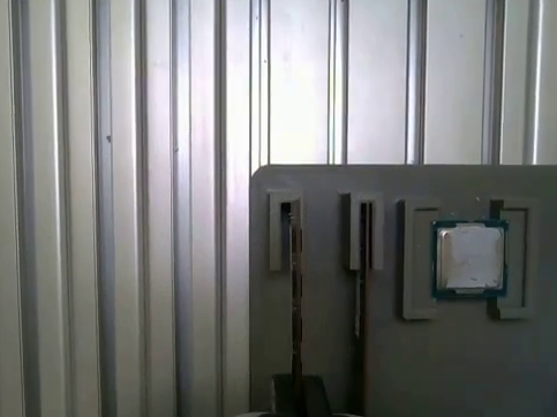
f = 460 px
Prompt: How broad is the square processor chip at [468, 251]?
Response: Looks like 3.4 centimetres.

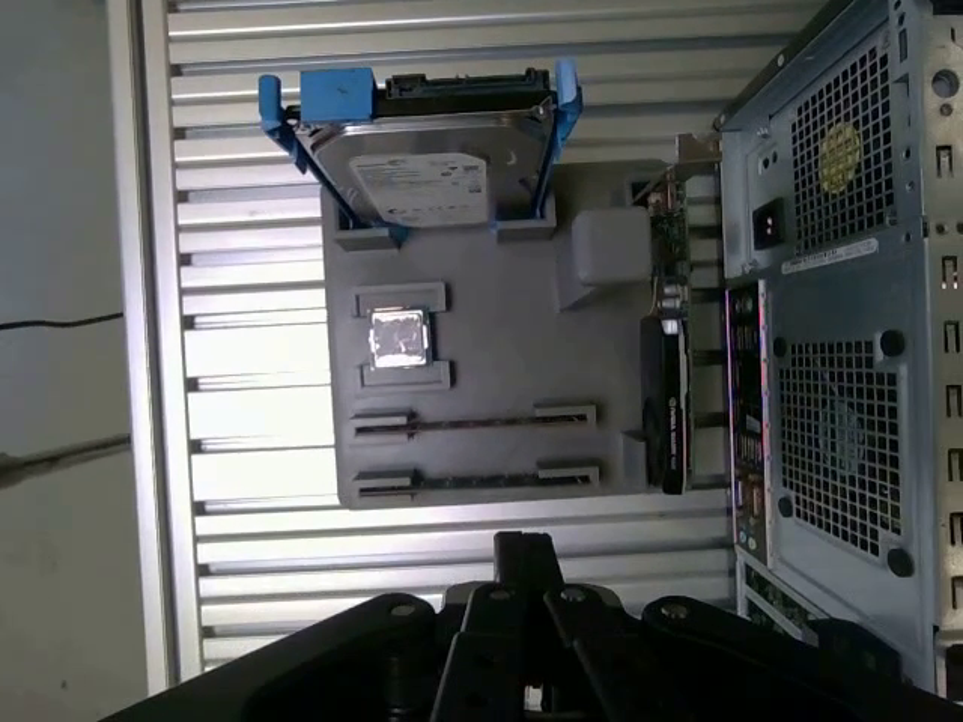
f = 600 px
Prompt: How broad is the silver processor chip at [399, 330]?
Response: Looks like 3.5 centimetres.

